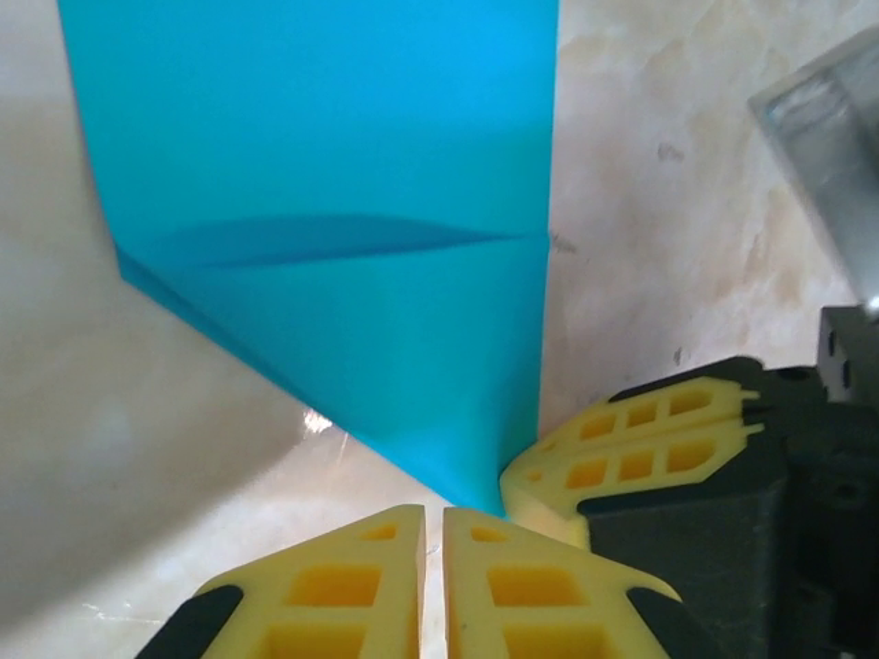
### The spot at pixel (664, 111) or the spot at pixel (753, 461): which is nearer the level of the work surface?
the spot at pixel (664, 111)

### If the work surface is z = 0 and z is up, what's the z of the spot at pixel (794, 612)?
around 69 millimetres

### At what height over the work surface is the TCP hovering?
around 30 millimetres

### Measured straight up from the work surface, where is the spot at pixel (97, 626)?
around 0 millimetres

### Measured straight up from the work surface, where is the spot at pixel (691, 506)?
around 56 millimetres

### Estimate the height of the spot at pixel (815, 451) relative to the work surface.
around 68 millimetres

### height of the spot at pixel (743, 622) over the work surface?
around 64 millimetres

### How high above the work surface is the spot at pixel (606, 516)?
around 43 millimetres

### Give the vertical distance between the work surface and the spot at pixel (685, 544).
around 55 millimetres

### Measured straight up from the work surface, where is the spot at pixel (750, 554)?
around 64 millimetres

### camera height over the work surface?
around 95 millimetres

